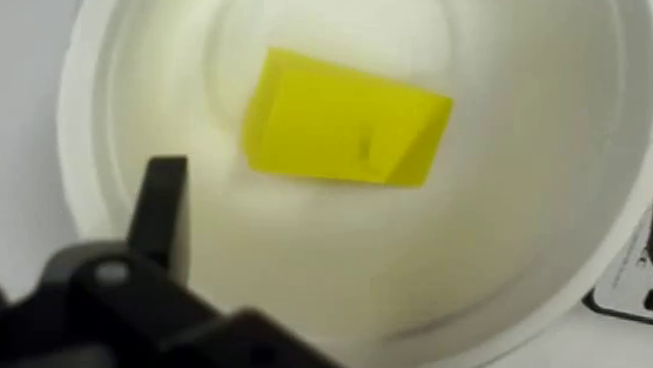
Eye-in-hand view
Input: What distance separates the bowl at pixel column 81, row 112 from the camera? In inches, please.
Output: 8.5 in.
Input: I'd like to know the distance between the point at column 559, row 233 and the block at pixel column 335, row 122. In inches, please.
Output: 2.8 in.
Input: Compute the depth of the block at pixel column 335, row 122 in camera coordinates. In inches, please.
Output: 10.3 in.
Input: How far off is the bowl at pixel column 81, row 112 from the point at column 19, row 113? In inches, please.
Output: 1.4 in.
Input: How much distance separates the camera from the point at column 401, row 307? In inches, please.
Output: 10.2 in.
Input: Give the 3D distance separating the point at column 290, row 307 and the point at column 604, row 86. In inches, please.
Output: 4.3 in.
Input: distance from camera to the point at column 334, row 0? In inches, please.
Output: 10.1 in.
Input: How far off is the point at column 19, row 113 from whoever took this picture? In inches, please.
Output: 9.5 in.
